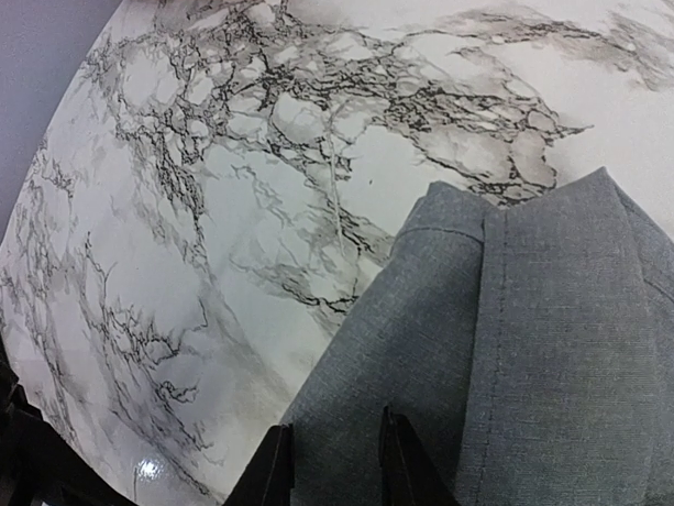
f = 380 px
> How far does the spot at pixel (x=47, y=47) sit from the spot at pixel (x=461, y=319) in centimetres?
54.1
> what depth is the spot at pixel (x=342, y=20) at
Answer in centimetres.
18.9
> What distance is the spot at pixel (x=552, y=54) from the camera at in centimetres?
13.7
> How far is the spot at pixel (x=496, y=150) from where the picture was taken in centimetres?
14.2
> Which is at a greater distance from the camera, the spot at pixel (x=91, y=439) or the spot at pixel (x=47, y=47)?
spot at pixel (x=47, y=47)
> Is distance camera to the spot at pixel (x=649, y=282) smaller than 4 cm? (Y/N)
N
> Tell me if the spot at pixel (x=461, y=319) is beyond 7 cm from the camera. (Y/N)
Y
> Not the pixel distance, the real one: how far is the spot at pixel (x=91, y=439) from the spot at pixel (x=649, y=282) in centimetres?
33.4
